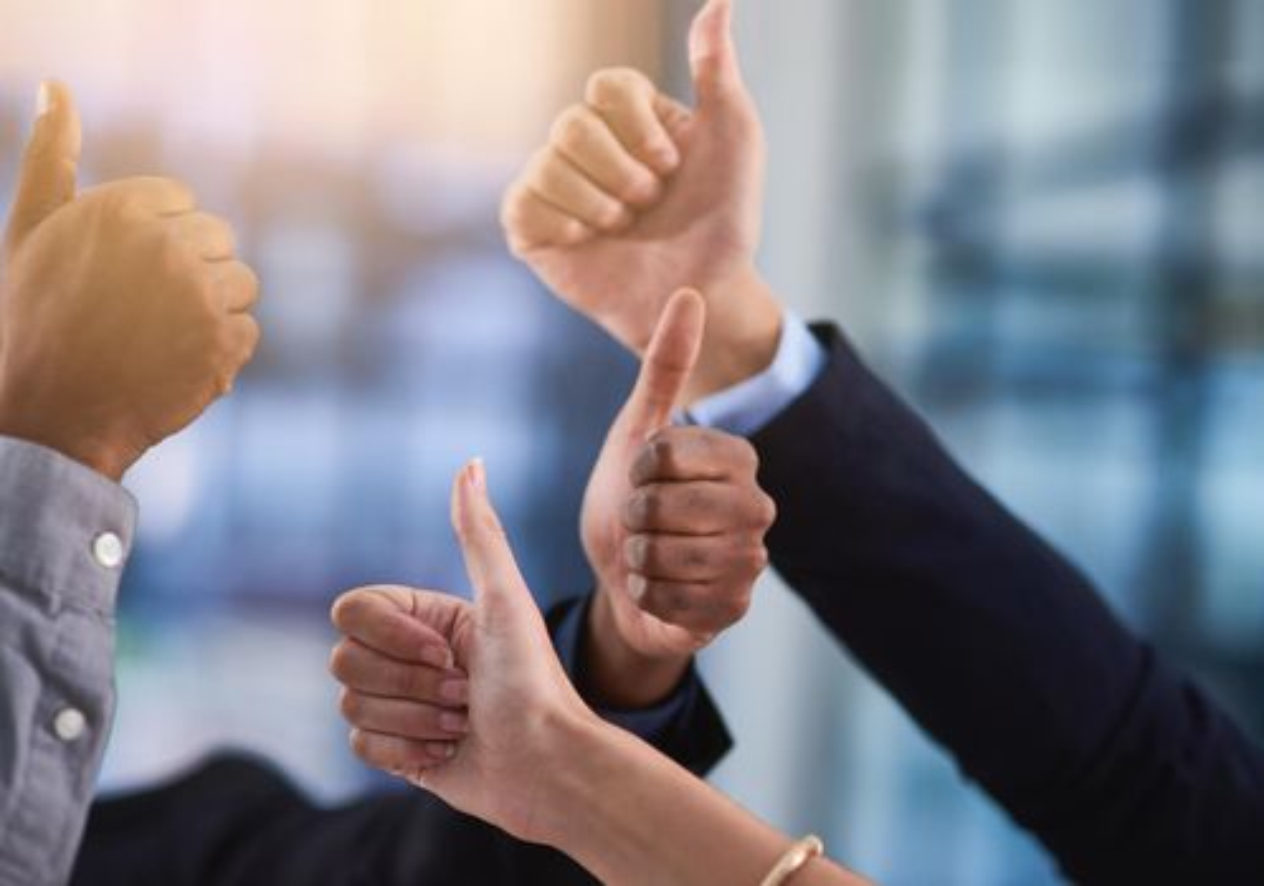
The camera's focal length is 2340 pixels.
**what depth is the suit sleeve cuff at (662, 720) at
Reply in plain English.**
98.6 centimeters from the camera.

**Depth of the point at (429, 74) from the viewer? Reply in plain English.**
The camera is 105.7 centimeters from the point at (429, 74).

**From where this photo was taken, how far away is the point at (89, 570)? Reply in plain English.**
That's 85.6 centimeters.

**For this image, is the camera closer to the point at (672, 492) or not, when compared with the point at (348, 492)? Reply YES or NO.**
YES

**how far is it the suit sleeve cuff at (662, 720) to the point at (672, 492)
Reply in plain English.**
They're about 14.7 centimeters apart.

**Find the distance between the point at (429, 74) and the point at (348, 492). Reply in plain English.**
Best guess: 28.8 centimeters.

